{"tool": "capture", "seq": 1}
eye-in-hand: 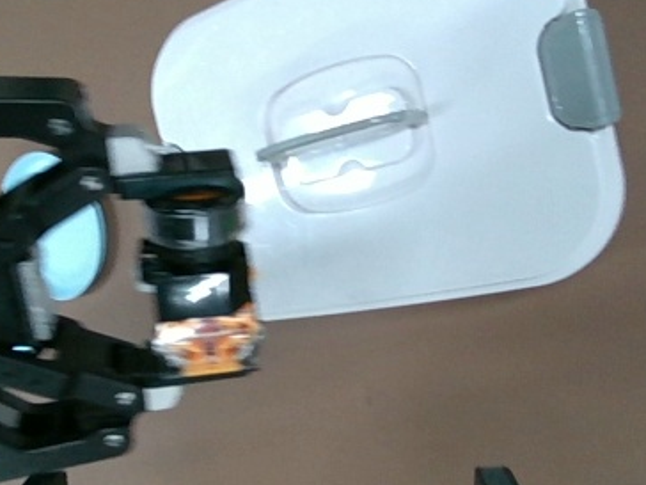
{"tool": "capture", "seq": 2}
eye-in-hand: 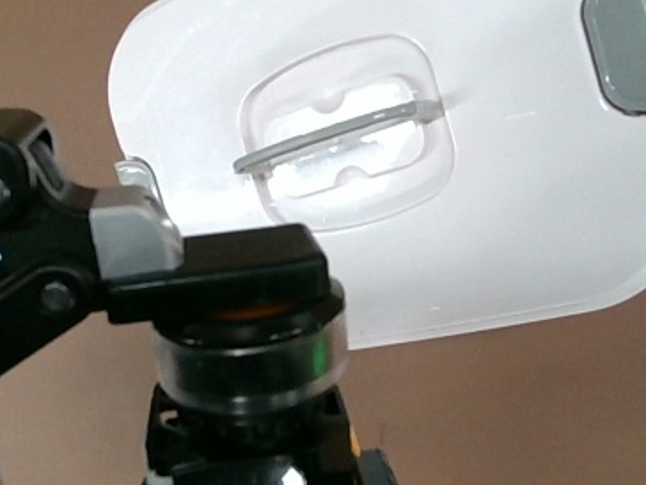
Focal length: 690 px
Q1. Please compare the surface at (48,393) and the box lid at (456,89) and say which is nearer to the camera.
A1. the box lid at (456,89)

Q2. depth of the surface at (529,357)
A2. 520 millimetres

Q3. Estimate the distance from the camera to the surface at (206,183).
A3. 446 millimetres

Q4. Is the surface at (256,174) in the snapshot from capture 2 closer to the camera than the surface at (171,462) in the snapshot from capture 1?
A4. yes

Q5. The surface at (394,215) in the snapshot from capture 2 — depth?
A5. 383 millimetres

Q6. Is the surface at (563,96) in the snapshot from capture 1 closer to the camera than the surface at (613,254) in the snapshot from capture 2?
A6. no

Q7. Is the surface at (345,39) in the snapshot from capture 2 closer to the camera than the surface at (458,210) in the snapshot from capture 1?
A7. yes

